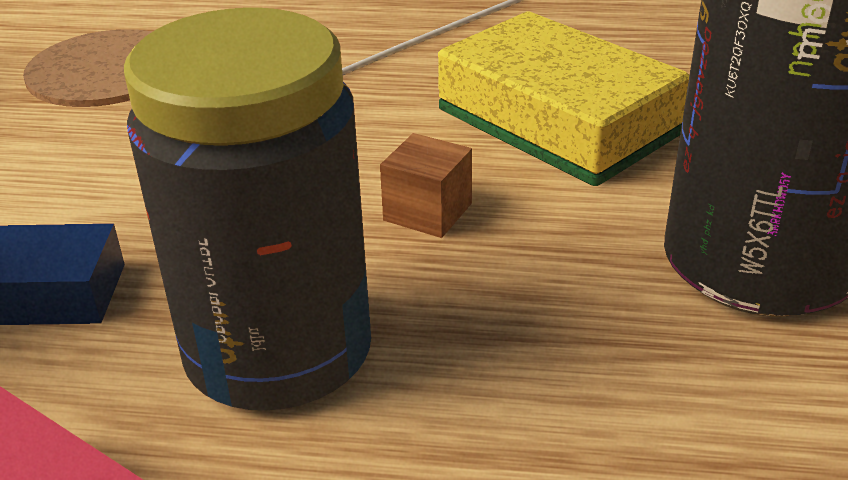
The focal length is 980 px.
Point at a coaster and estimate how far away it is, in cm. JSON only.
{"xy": [83, 69], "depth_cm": 53.9}
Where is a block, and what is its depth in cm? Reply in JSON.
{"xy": [426, 184], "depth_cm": 40.1}
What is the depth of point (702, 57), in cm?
33.5
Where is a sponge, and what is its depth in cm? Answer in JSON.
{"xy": [563, 95], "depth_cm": 44.2}
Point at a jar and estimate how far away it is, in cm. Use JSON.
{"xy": [253, 202], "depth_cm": 27.9}
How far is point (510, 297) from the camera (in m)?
0.382
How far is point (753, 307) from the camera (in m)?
0.362
